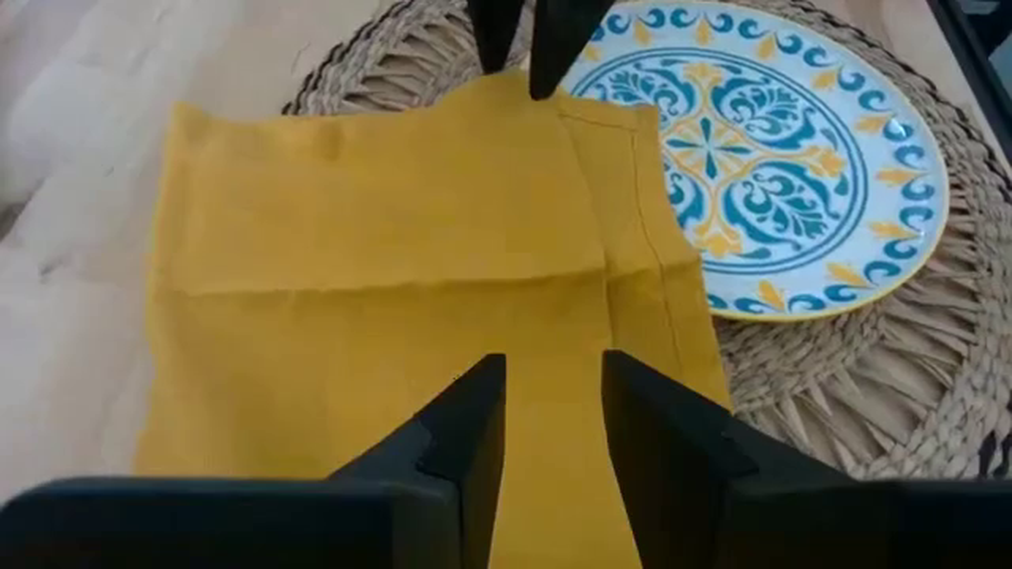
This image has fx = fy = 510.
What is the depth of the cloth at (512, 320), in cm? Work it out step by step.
Real span ≈ 23.1 cm
Opposite edges: (149, 295), (713, 334)
Span in pixels = √((713 − 149)² + (334 − 295)²) = 565 px
Distance from the camera = focal length × real span / span in pixels = 510 × 23.1 / 565 = 20.9 cm
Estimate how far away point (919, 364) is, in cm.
21.1
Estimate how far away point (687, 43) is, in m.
0.287
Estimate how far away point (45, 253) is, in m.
0.232
